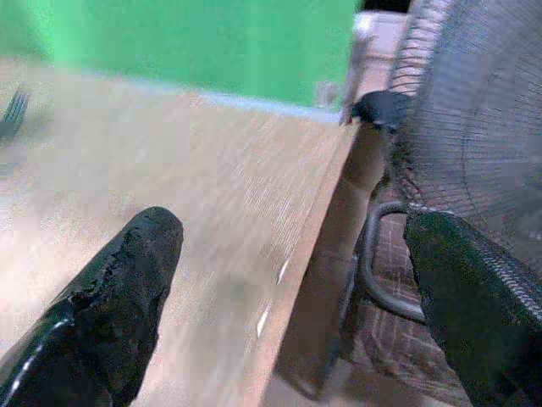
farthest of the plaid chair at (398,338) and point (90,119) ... the plaid chair at (398,338)
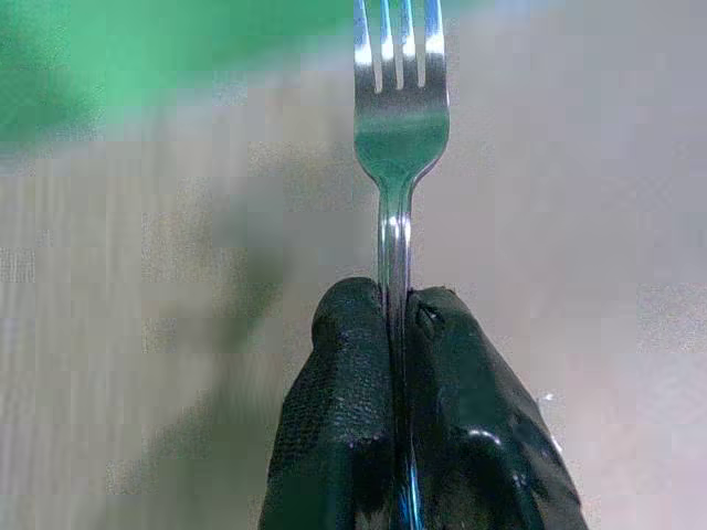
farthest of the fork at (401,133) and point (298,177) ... point (298,177)
